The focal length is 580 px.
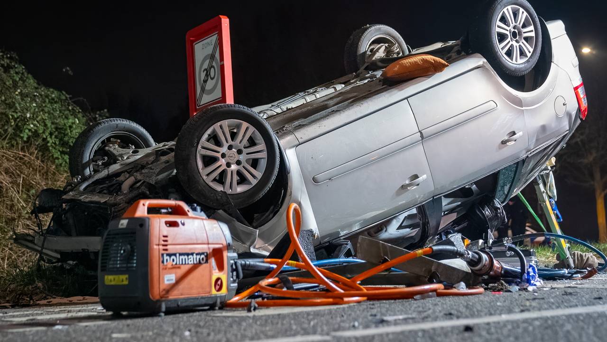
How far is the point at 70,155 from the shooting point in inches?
207

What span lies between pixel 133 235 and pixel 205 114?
1.31 m

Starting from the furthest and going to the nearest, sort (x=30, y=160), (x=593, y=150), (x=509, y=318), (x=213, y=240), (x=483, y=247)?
(x=593, y=150), (x=30, y=160), (x=483, y=247), (x=213, y=240), (x=509, y=318)

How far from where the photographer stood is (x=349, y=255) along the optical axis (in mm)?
4840

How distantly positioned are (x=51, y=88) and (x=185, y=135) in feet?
23.3

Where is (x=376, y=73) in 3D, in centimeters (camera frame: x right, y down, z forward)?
(69, -91, 546)

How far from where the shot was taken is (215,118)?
13.2 feet

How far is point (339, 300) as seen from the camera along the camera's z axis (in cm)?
324

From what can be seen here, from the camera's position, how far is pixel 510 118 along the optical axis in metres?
5.02

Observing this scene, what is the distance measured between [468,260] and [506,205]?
6718mm

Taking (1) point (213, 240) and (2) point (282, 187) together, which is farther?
(2) point (282, 187)

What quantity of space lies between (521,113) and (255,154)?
248cm

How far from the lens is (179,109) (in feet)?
77.0

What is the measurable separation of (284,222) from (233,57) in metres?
18.0

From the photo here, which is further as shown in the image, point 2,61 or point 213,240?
point 2,61

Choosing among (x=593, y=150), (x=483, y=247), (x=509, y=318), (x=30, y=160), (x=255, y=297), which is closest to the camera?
(x=509, y=318)

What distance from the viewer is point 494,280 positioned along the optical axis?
3.98 meters

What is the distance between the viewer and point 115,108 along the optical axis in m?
22.7

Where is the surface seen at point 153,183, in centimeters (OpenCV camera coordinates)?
(-104, 8, 407)

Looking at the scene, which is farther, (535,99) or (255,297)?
(535,99)

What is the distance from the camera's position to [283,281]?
3.58 metres

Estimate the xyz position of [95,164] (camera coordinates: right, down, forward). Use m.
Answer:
(-1.85, -0.06, 5.20)

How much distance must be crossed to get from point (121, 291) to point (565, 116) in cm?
428
